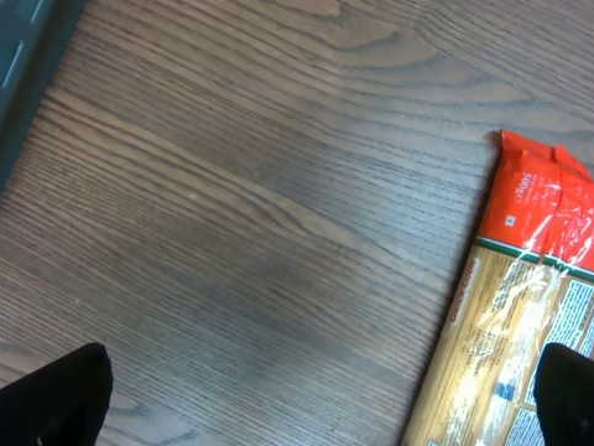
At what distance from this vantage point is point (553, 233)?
0.704 feet

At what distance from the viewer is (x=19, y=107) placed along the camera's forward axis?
0.781 feet

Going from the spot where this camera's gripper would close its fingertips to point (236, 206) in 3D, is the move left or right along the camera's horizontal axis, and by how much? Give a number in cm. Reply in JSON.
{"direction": "left", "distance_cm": 4.1}

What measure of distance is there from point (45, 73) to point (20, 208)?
87 mm

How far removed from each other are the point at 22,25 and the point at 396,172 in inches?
8.45

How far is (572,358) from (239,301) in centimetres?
20.5

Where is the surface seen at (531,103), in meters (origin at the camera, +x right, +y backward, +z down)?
(0.147, -0.244, -0.075)

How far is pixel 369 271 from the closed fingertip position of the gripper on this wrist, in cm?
16.4

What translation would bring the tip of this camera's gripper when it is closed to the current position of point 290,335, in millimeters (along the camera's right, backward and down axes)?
(-8, -163, 38)

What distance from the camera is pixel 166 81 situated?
25.7cm

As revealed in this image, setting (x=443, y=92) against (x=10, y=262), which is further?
(x=10, y=262)

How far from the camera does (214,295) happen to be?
0.26 metres

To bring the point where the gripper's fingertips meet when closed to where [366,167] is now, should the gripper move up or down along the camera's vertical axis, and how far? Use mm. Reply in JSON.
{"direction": "up", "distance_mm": 69}

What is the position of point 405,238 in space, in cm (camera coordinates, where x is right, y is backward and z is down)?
(6.9, -25.1, 1.0)

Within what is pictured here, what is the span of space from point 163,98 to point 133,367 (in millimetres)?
174

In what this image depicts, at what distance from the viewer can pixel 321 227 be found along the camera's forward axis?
0.25 meters

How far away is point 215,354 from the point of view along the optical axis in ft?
0.86

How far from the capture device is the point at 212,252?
0.26m

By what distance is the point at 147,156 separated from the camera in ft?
0.85

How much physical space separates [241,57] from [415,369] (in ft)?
0.74

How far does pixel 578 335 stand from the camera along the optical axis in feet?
0.71

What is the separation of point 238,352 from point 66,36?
0.737 ft

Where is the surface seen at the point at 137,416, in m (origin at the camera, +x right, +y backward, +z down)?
(-0.104, -0.266, 0.127)
